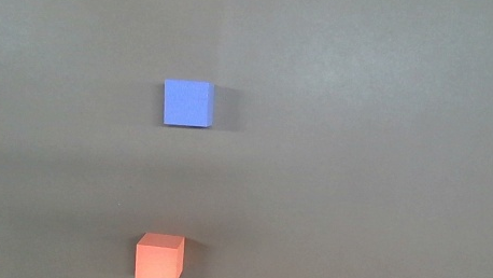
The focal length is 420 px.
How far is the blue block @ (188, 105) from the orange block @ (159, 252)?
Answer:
219 millimeters
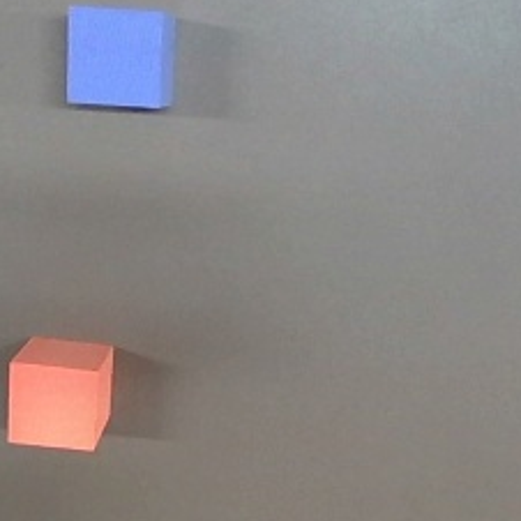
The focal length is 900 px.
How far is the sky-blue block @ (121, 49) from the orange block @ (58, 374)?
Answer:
223 millimeters
